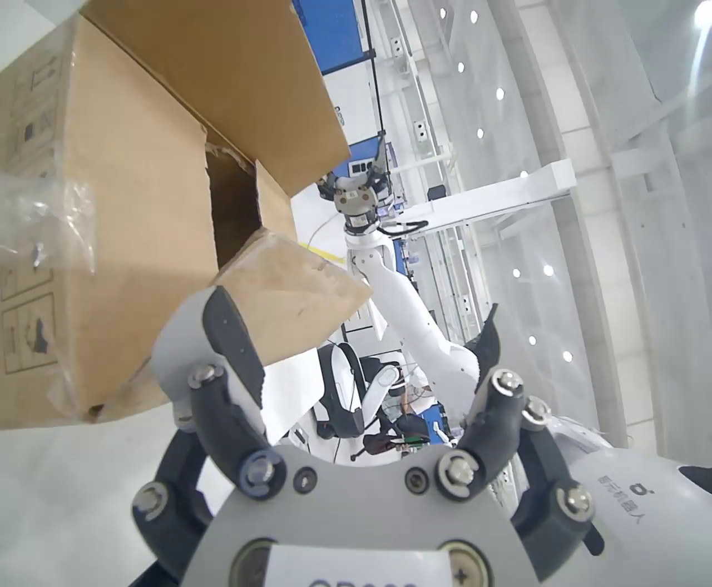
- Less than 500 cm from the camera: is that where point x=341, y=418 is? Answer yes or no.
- Yes.
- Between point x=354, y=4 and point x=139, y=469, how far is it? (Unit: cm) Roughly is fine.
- I'd say 310 cm.
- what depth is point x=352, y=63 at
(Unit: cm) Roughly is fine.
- 260 cm or so.
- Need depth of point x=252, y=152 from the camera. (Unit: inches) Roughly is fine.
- I'd say 13 in.
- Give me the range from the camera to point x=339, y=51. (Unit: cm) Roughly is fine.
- 244 cm.
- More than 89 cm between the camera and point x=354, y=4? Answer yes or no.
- Yes.
